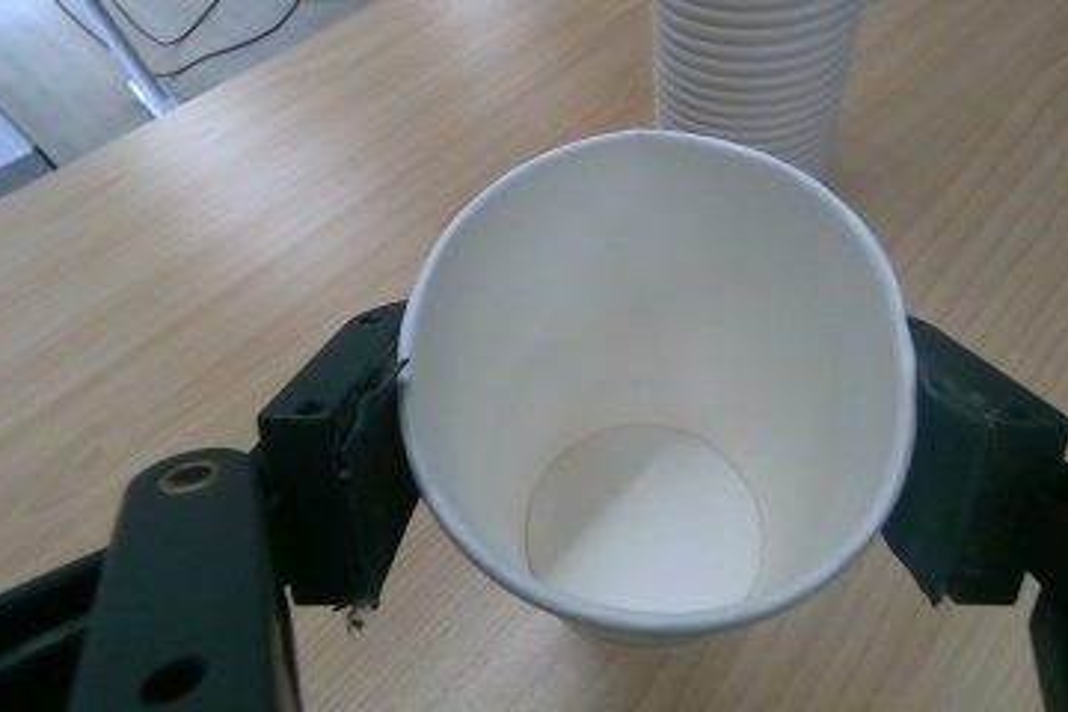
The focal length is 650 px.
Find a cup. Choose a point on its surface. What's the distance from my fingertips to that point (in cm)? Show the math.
Where the fingertips would meet: pixel (650, 367), depth: about 11.2 cm
Cup: pixel (657, 348), depth: about 14.3 cm
Forward = object depth - fingertip depth = 14.3 - 11.2 = 3.1 cm
Right of the fingertips: about 0.4 cm
Down from the fingertips: about -0.4 cm
Distance = sqrt(forward^2 + right^2 + down^2) = sqrt(3.1^2 + 0.4^2 + (-0.4)^2) = 3.2 cm
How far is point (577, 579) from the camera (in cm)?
13.7
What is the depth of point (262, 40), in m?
1.669
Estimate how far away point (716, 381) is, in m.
0.142
